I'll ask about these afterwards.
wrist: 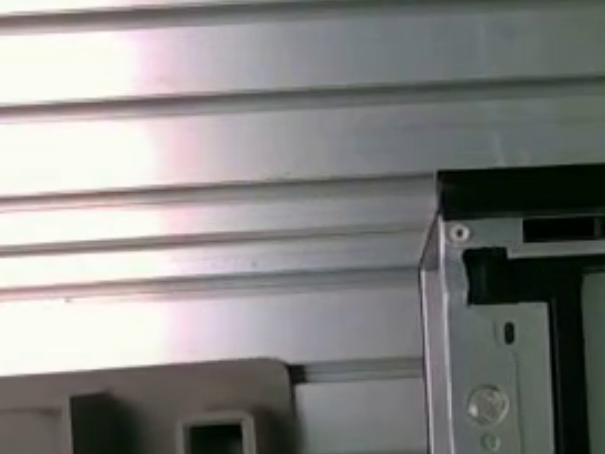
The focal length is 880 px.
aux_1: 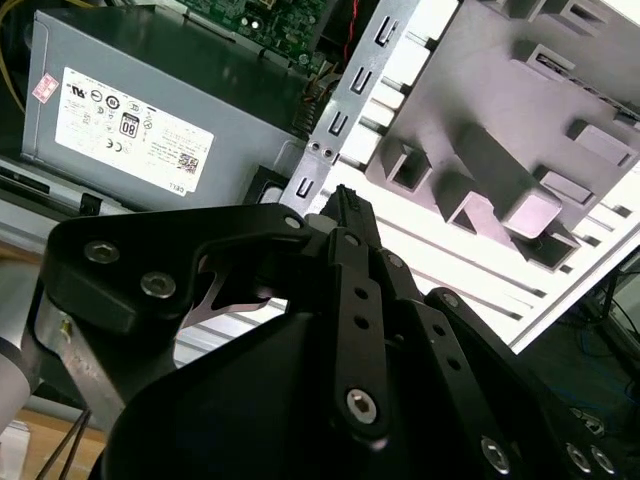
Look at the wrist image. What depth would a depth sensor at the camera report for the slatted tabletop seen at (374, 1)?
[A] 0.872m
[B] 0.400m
[B]
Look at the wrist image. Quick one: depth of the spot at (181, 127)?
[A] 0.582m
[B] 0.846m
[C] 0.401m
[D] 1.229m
[C]
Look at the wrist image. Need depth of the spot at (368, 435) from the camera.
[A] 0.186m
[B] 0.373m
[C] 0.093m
[B]
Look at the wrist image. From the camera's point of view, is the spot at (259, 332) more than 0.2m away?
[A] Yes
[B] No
[A]
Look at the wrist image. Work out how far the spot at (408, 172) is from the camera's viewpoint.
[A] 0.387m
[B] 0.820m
[A]
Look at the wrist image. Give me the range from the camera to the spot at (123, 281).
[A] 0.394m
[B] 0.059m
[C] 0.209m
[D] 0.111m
[A]
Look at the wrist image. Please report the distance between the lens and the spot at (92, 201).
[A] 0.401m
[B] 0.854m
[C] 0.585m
[A]
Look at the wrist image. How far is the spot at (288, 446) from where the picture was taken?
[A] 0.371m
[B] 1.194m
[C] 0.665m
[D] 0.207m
[A]
